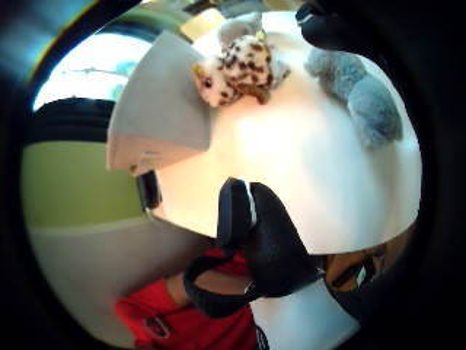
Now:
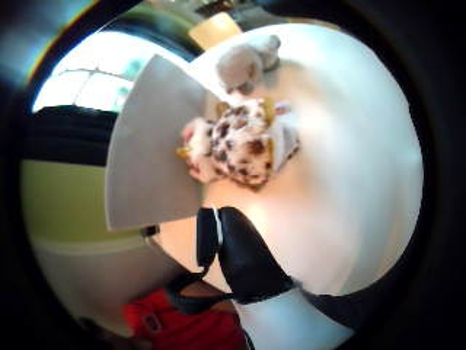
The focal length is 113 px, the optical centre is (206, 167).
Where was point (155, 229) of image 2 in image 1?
[157, 198]
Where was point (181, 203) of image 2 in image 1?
[190, 129]
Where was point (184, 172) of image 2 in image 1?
[192, 104]
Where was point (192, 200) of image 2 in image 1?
[202, 131]
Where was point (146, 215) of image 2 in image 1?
[155, 127]
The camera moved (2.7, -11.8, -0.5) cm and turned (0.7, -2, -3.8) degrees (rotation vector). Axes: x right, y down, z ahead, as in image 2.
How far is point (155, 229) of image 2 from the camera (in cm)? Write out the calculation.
Match in image 1: (157, 198)
Lens distortion: too large to triangulate
Estimated depth: about 31.7 cm
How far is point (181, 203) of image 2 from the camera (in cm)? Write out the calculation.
Match in image 1: (190, 129)
Lens distortion: small
Without the rotation = (190, 129) rotated by (-0.7, 2, 3.8) degrees = (197, 130)
Parallax in y = 130 - 203 = -73 px
Pixels from centre = 130 - 167 = -37 px
Depth = (focal length * move down - pixels from centre * move ahead) / parallax = (113 * (-11.8) - (-37) * (-0.5)) / (-73) = (-1333.4 - 18.5) / (-73) = -1351.9 / (-73) = 18.5 cm
